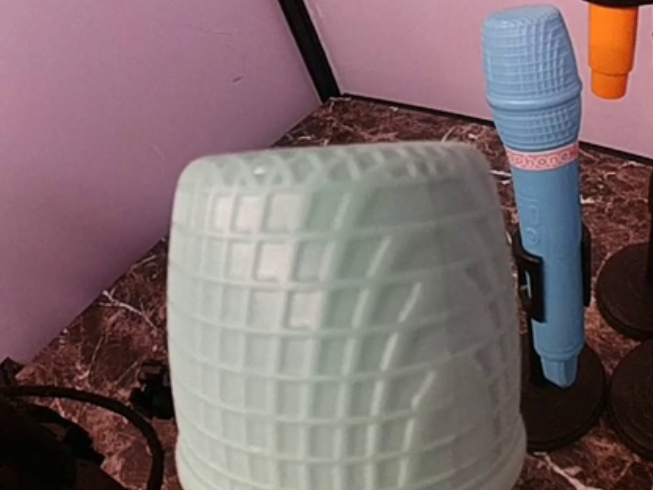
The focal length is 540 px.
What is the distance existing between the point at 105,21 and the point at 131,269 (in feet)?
1.20

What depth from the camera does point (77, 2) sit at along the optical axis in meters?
0.64

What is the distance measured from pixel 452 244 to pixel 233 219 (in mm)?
24

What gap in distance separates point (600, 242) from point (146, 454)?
517mm

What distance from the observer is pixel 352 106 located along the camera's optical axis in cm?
87.8

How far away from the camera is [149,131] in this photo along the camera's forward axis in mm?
785

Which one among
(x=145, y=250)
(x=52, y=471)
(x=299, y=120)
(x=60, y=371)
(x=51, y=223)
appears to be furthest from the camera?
(x=299, y=120)

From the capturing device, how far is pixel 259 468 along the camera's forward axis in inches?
2.29

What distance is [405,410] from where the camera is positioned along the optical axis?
0.183ft

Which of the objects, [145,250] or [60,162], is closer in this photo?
[60,162]

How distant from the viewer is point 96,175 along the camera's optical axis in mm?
747

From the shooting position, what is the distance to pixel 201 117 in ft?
2.74

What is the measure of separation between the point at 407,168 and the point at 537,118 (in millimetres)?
183

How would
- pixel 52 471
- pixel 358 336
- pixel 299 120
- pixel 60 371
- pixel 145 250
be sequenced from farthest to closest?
pixel 299 120 > pixel 145 250 > pixel 60 371 > pixel 52 471 > pixel 358 336

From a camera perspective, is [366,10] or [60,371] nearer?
[60,371]

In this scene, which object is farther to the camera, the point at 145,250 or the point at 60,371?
the point at 145,250

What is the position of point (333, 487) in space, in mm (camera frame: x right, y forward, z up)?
(1, 56, -27)

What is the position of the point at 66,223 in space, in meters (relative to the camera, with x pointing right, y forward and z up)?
(-0.386, 0.736, 0.029)

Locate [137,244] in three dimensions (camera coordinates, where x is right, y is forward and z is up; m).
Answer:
(-0.303, 0.826, 0.000)

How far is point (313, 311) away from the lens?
2.16 inches

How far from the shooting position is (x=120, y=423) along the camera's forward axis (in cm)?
55.7

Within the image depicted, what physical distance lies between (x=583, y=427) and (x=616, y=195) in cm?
28.4

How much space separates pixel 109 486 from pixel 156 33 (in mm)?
682
